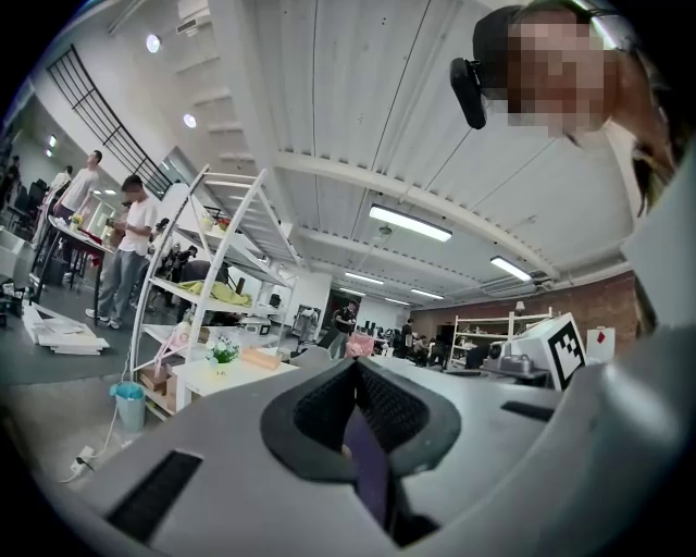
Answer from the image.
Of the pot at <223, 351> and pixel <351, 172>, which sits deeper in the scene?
Pixel <351, 172>
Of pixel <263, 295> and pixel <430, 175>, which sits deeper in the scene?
Pixel <263, 295>
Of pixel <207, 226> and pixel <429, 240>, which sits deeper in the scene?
Pixel <429, 240>
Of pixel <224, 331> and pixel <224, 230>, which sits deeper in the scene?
Pixel <224, 331>
